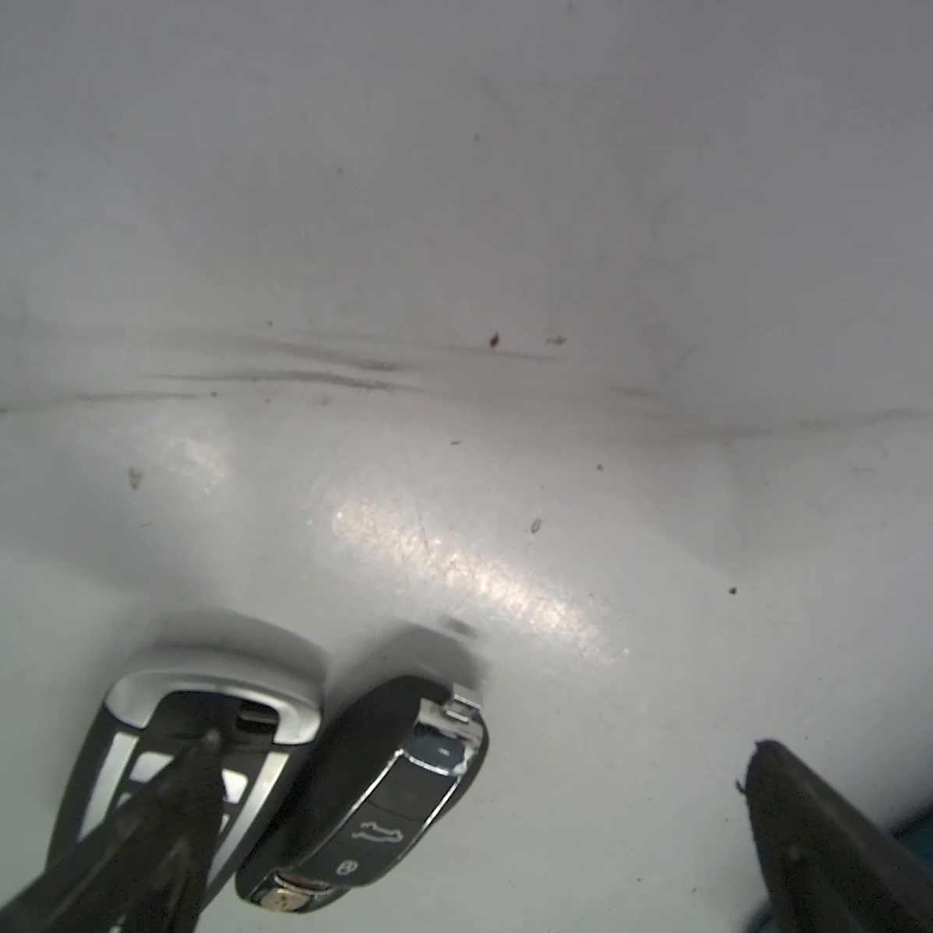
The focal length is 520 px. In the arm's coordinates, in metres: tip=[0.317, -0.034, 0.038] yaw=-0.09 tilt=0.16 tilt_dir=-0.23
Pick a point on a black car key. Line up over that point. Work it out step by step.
Black car key: at (394, 766)
Where the gripper would land: (449, 653)
Offset right in the picture ~ -0.014 m
Offset up in the picture ~ -0.011 m
Picture right, in the arm's axes = (cos(yaw), sin(yaw)) = (cos(-0.09), sin(-0.09)) = (0.996, -0.090)
Picture up, in the arm's axes = (-sin(yaw), cos(yaw)) = (0.090, 0.996)
Move = offset right * picture right + offset up * picture up = -0.014 * (0.996, -0.090) + (-0.011) * (0.090, 0.996) = (-0.015, -0.010) m
Target = tip + move = (0.317, -0.034) + (-0.015, -0.010) = (0.302, -0.044) m
Distance to move = sqrt((-0.015)**2 + (-0.010)**2) = 0.018 m
Lined up to begin with (within 0.02 m)? 0.018 < 0.02, so yes
